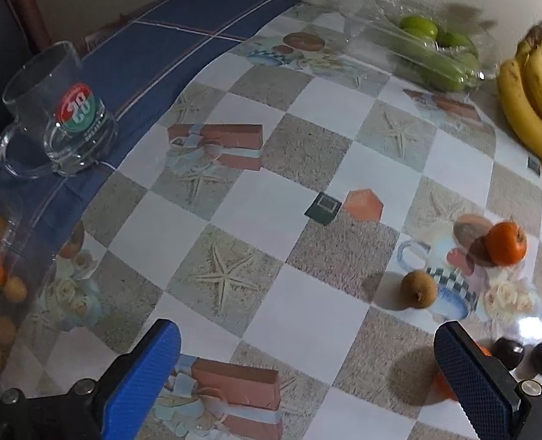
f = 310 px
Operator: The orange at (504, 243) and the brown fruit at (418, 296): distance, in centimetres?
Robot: 8.7 centimetres
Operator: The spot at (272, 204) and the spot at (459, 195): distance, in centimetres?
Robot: 16.0 centimetres
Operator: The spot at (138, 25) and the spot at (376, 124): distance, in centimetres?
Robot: 42.8 centimetres
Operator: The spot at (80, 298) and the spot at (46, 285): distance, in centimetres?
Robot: 4.7 centimetres
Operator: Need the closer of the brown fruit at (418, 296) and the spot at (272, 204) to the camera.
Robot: the brown fruit at (418, 296)
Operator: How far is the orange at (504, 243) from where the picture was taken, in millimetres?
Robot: 180 millimetres
